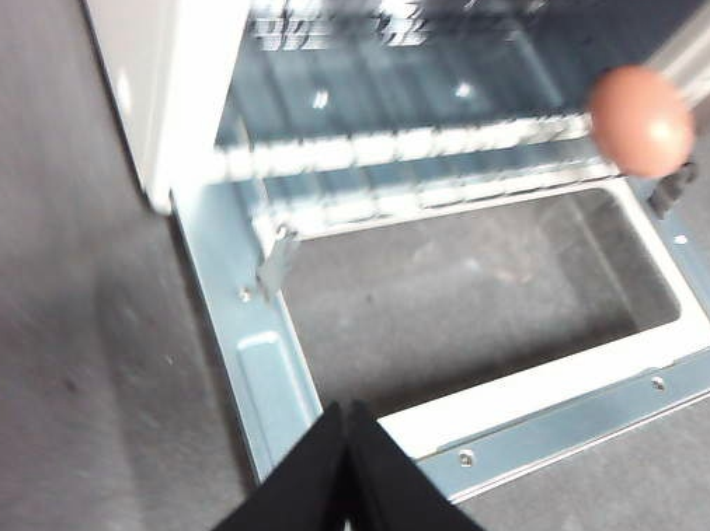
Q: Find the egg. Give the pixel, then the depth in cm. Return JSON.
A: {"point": [641, 122], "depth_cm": 32.1}
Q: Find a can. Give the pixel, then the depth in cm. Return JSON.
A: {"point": null, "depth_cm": null}
